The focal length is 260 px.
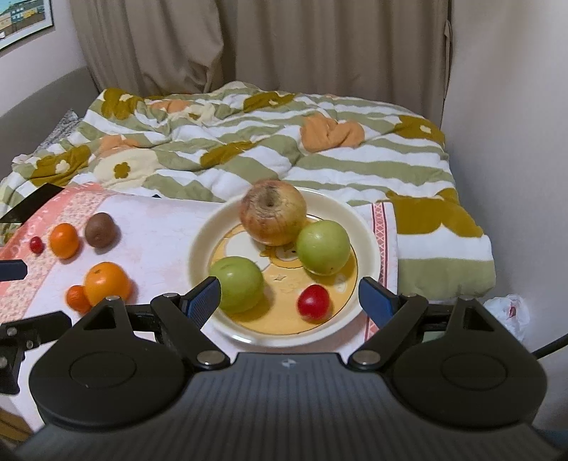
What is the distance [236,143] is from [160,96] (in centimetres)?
82.3

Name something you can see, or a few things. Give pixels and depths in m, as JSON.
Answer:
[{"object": "small red fruit", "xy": [313, 303], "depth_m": 0.226}, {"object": "blotchy red apple", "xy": [273, 216], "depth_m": 0.263}]

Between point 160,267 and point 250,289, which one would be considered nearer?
point 250,289

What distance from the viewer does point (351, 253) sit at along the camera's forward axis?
0.943 feet

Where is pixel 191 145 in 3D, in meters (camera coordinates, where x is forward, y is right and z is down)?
(0.847, -0.329, -0.255)

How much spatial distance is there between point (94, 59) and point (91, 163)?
1.008m

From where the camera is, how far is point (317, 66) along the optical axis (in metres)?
1.188

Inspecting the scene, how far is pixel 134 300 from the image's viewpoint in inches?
10.23

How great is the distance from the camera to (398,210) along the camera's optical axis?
1.585ft

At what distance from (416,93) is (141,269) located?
1.403 metres

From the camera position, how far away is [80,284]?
0.273 metres

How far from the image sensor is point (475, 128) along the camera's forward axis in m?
0.739

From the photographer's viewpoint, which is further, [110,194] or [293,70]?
[293,70]

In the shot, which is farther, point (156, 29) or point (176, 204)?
point (156, 29)

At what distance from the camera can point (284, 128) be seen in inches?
31.76

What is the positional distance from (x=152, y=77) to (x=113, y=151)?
2.256 ft

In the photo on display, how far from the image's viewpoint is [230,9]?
38.45 inches

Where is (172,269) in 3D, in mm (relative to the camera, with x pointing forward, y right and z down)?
(291, -137, 60)
